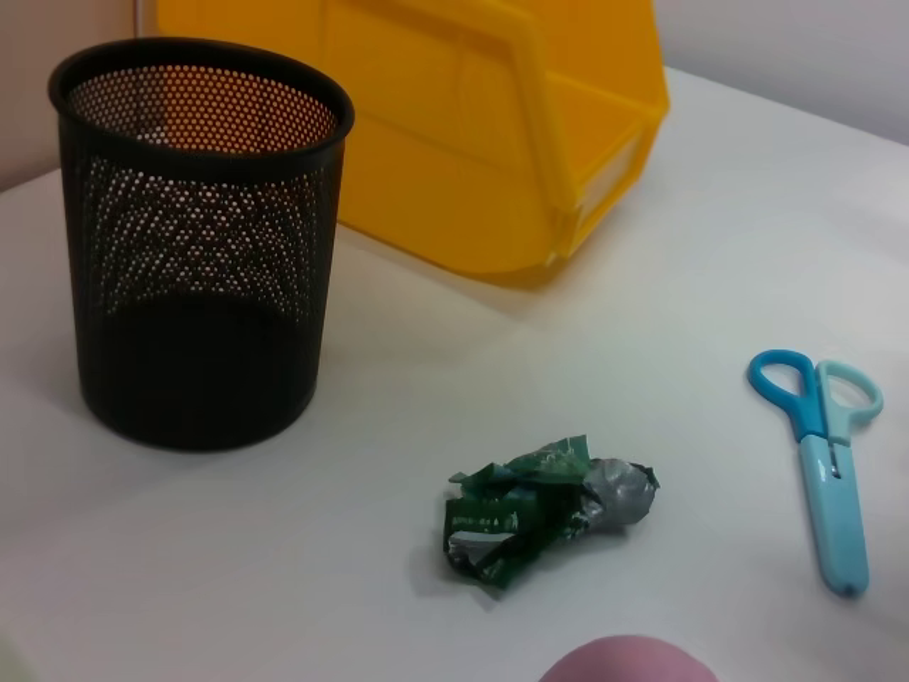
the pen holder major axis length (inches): 5.1
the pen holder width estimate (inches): 2.9
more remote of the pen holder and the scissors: scissors
